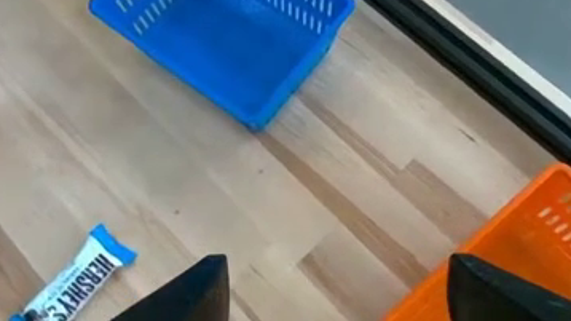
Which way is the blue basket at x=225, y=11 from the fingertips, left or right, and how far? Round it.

left 3 inches

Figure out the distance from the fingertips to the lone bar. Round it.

11 inches

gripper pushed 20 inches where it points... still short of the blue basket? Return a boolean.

false

